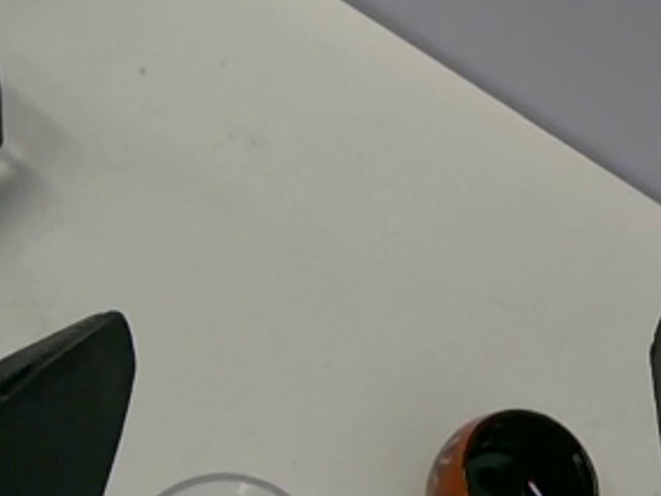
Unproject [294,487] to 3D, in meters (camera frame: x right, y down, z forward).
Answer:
(-0.017, 0.121, 0.469)

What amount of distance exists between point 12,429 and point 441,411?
0.415m

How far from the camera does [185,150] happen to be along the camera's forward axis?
0.554 m

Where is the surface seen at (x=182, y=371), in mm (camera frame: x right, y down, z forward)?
(-75, 64, 485)

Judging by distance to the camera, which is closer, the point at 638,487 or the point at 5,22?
the point at 638,487

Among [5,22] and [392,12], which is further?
[392,12]

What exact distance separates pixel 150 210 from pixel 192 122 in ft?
0.226

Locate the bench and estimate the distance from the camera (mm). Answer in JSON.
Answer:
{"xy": [308, 203], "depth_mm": 557}

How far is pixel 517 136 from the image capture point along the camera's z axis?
62.9 centimetres

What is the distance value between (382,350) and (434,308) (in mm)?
45

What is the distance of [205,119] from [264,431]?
199 millimetres

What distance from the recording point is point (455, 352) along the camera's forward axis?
531 mm

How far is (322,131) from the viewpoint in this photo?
0.587 metres

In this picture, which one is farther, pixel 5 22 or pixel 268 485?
pixel 5 22

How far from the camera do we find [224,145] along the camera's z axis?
562mm

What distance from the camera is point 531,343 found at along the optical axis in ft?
1.795

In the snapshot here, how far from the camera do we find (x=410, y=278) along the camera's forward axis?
549 mm

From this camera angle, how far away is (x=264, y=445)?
0.476 metres
